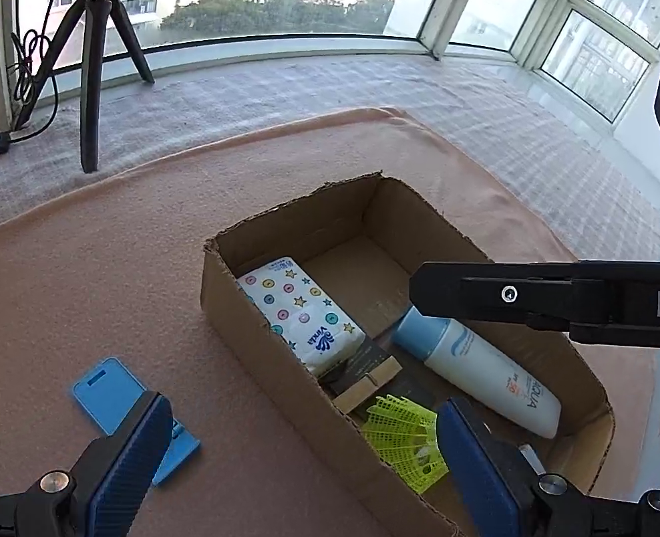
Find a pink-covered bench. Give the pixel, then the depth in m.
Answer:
[36,311], 0.221 m

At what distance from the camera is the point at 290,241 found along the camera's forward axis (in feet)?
0.934

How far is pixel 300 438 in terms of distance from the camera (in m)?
0.228

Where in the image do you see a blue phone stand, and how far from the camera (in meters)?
(109, 398), 0.201 meters

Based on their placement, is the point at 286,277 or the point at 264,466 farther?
the point at 286,277

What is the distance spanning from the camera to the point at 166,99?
429 mm

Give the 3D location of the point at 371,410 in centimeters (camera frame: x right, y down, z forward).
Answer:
(2.5, 8.3, 23.1)

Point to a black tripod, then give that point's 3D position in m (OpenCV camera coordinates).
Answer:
(93,51), at (-0.203, -0.194, 0.280)

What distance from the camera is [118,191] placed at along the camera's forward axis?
0.310 m

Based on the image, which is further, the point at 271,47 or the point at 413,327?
the point at 271,47

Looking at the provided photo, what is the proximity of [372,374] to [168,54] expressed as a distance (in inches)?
19.23

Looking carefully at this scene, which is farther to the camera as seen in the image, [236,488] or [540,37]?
[540,37]

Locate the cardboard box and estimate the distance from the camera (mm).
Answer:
(276,365), 205 mm

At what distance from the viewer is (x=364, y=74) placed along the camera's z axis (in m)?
0.648

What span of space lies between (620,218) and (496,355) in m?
0.621

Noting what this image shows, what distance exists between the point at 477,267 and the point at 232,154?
0.311 m

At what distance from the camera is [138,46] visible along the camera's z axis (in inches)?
14.71

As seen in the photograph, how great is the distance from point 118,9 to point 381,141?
0.337 metres

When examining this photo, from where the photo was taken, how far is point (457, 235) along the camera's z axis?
0.299 meters

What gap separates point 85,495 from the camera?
61 millimetres

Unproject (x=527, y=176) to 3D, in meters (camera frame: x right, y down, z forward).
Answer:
(0.313, -0.147, 0.587)
